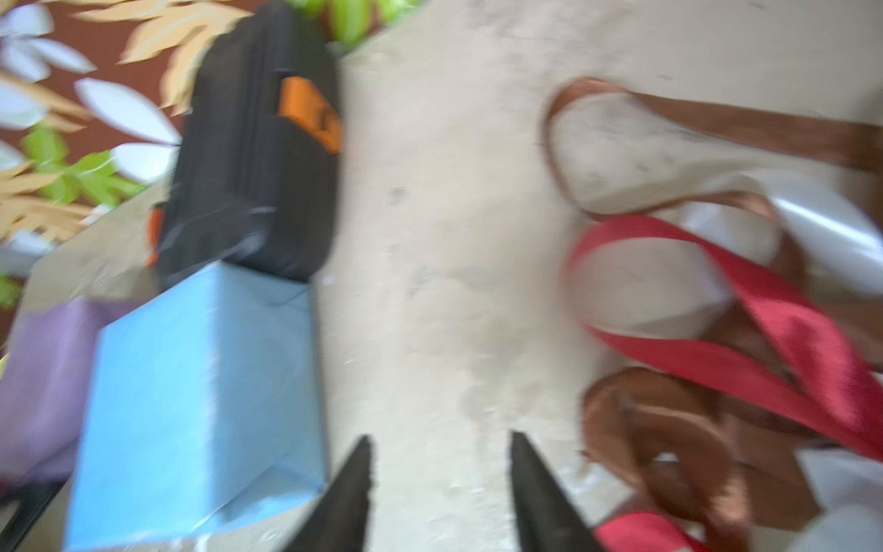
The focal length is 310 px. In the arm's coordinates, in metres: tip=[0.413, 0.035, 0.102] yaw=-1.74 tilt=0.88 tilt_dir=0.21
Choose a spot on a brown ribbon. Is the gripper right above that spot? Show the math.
Brown ribbon: pixel (734, 481)
Where the gripper would land: (506, 425)
Error right in the image ≈ 0.088 m
Error up in the image ≈ -0.012 m
Image right, in the arm's axes = (cos(yaw), sin(yaw)) = (cos(-1.74), sin(-1.74)) = (-0.168, -0.986)
Image up, in the arm's axes = (-sin(yaw), cos(yaw)) = (0.986, -0.168)
Move = error right × image right + error up × image up = 0.088 × (-0.168, -0.986) + (-0.012) × (0.986, -0.168) = (-0.027, -0.085) m
New position = tip + move = (0.413, 0.035) + (-0.027, -0.085) = (0.386, -0.050) m
Length of the move = √((-0.027)² + (-0.085)²) = 0.089 m
Lined up (within 0.02 m)? 0.089 ≥ 0.02, so no
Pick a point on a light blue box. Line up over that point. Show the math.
Light blue box: pixel (203, 445)
Where the gripper would land: (506, 425)
Error right in the image ≈ -0.134 m
Error up in the image ≈ -0.010 m
Image right, in the arm's axes = (cos(yaw), sin(yaw)) = (cos(-1.74), sin(-1.74)) = (-0.168, -0.986)
Image up, in the arm's axes = (-sin(yaw), cos(yaw)) = (0.986, -0.168)
Move = error right × image right + error up × image up = -0.134 × (-0.168, -0.986) + (-0.010) × (0.986, -0.168) = (0.013, 0.134) m
New position = tip + move = (0.413, 0.035) + (0.013, 0.134) = (0.426, 0.169) m
Length of the move = √(0.013² + 0.134²) = 0.135 m
Already lined up (within 0.02 m)? 0.135 ≥ 0.02, so no
